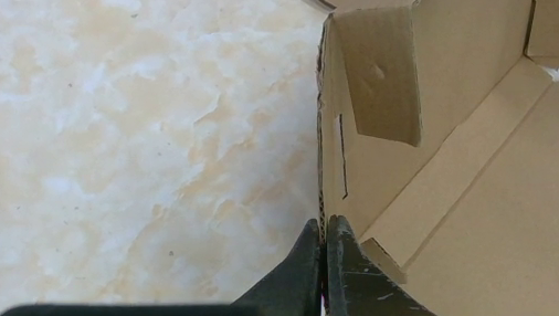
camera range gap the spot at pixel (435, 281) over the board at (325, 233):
11.7 centimeters
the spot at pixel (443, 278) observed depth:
24.6 centimeters
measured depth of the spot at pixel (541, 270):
25.0 centimeters
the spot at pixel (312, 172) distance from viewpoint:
27.8 centimeters
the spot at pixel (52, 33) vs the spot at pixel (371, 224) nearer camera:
the spot at pixel (371, 224)
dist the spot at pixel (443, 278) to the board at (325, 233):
14.7 centimeters
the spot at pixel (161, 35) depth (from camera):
31.9 centimeters
